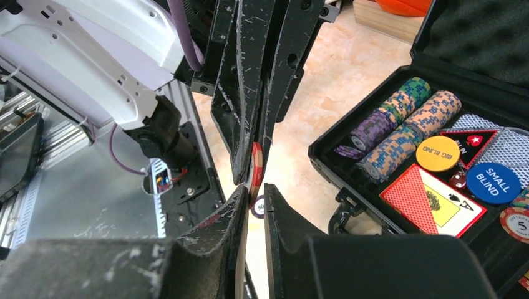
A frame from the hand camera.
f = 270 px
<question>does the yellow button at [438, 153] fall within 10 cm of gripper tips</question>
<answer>No.</answer>
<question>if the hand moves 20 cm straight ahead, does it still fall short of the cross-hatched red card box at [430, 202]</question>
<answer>No.</answer>
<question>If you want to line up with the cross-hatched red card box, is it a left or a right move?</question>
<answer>right</answer>
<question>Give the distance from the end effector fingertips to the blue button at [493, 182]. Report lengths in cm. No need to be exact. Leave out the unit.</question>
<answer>30</answer>
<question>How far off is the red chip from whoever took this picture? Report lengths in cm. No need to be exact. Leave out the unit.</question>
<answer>14</answer>
